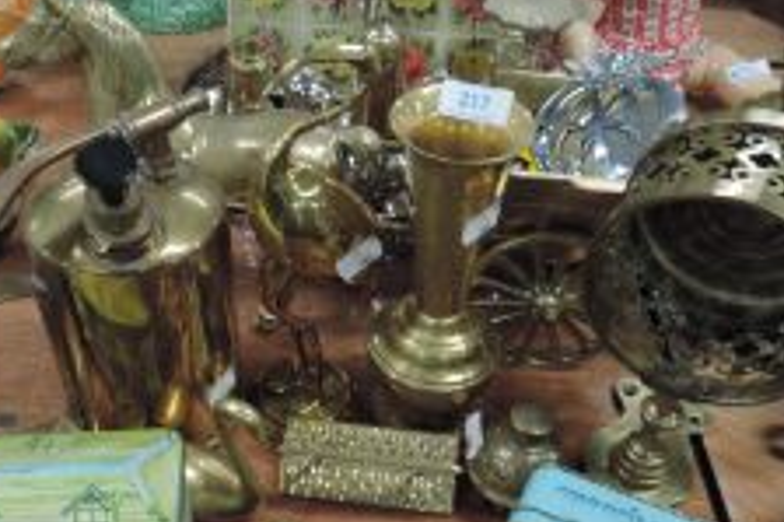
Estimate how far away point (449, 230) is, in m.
0.749
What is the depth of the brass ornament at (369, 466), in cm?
77.2
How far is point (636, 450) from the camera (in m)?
0.774
